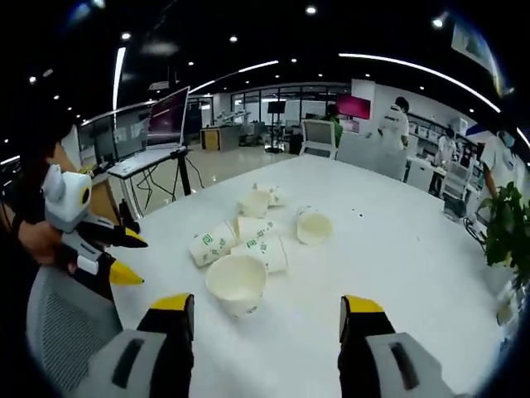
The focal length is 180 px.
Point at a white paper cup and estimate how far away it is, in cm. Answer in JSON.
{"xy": [313, 225], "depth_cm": 35.1}
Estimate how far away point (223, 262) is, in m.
0.217
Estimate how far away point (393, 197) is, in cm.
58.8
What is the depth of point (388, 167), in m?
0.816
